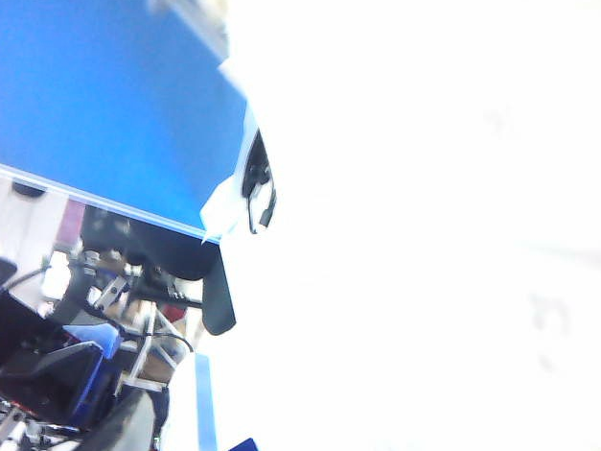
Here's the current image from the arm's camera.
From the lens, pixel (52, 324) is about 35 centimeters away.
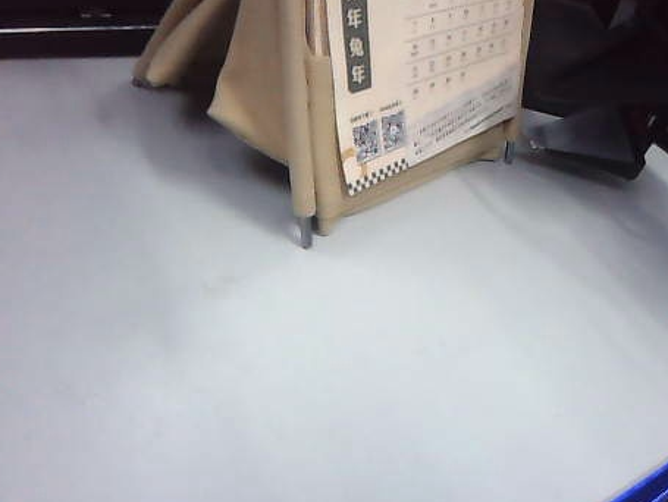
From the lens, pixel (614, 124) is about 42 centimeters away.
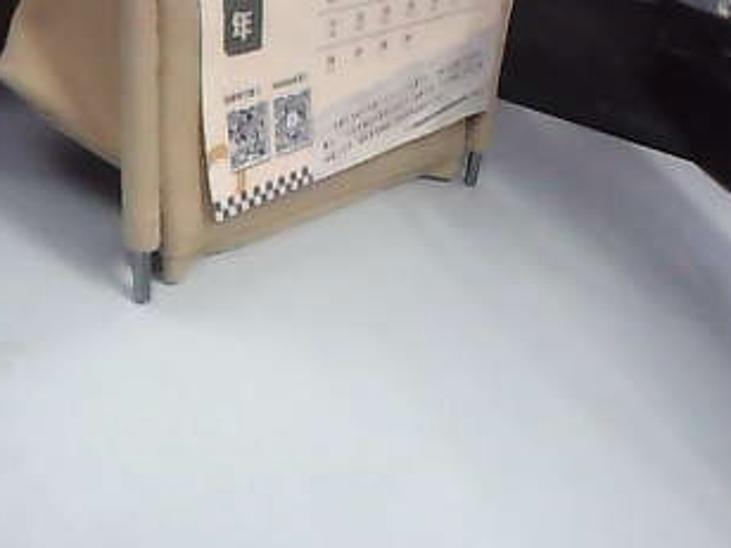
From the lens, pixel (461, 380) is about 35 centimeters away.
